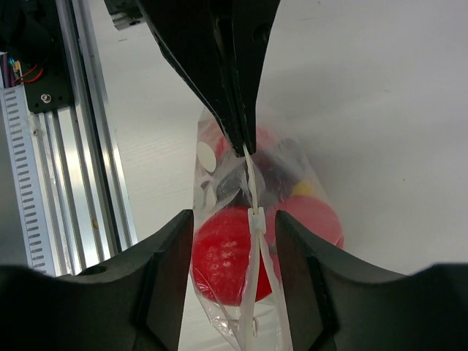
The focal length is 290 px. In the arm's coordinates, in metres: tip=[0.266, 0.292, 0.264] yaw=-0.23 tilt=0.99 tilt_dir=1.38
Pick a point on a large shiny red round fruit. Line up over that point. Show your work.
Large shiny red round fruit: pixel (221, 241)
Going straight down, the gripper lands at: (241, 214)
Offset right in the picture ≈ -0.014 m
Offset up in the picture ≈ -0.019 m
Picture right, in the arm's axes = (cos(yaw), sin(yaw)) = (cos(-0.23), sin(-0.23)) = (0.974, -0.228)
Picture up, in the arm's axes = (-sin(yaw), cos(yaw)) = (0.228, 0.974)
Move = offset right × picture right + offset up × picture up = -0.014 × (0.974, -0.228) + (-0.019) × (0.228, 0.974) = (-0.018, -0.015) m
Target = tip + move = (0.266, 0.292) + (-0.018, -0.015) = (0.248, 0.277) m
Distance to move = √((-0.018)² + (-0.015)²) = 0.023 m
Lined up before moving (within 0.02 m)? 0.023 ≥ 0.02, so no
